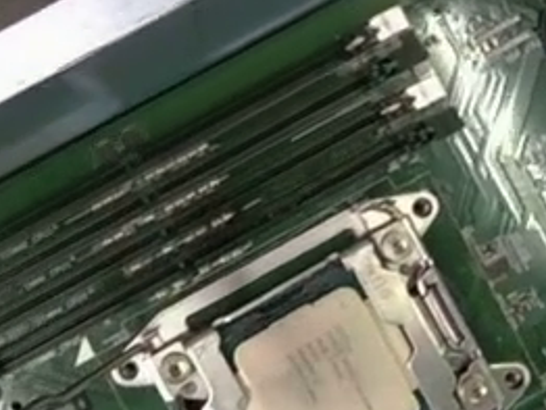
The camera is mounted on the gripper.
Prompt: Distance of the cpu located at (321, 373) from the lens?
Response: about 9.0 inches

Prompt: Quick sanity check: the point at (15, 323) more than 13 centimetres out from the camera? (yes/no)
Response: yes

